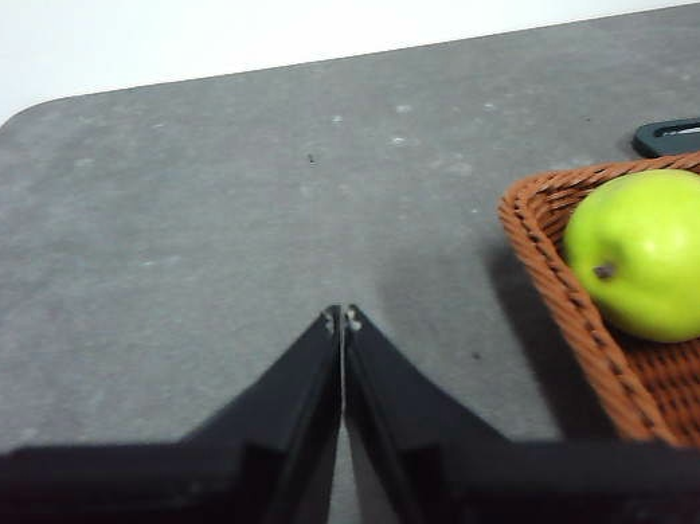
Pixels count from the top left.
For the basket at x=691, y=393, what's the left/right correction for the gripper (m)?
About 0.141 m to the right.

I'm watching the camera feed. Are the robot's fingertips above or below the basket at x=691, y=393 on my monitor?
In the frame, the robot's fingertips are above the basket at x=691, y=393.

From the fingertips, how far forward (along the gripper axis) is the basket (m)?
Roughly 0.091 m.

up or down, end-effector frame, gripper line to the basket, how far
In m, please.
0.087 m down in the tool frame.

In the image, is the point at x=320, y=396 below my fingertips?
Yes.

